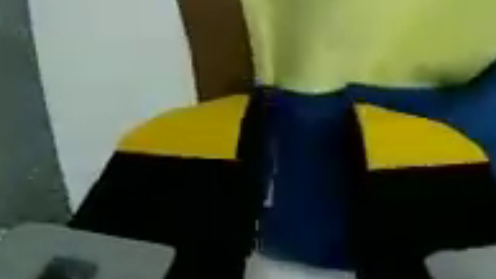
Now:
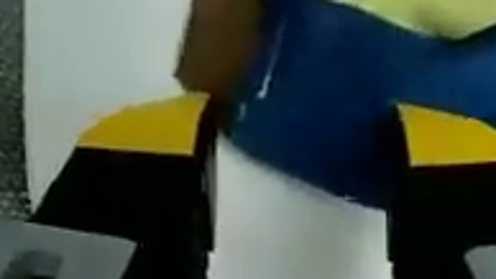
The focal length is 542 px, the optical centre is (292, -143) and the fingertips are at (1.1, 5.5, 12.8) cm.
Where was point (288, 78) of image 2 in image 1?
[292, 180]
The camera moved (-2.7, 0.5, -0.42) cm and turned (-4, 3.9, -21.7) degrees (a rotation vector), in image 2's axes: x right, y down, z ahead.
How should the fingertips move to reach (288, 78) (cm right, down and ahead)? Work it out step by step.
Same point in image 1: (292, 180)
Lens distortion: too large to triangulate
Estimated depth ≈ 11.9 cm
Right of the camera ≈ -0.1 cm
Down from the camera ≈ 5.1 cm
From the fingertips = (right, down, depth) - fingertips = (-0.1, 5.1, 11.9) - (1.1, 5.5, 12.8) = (-1.2, -0.4, -0.9) cm
Would closing now pinch that exact spot? yes
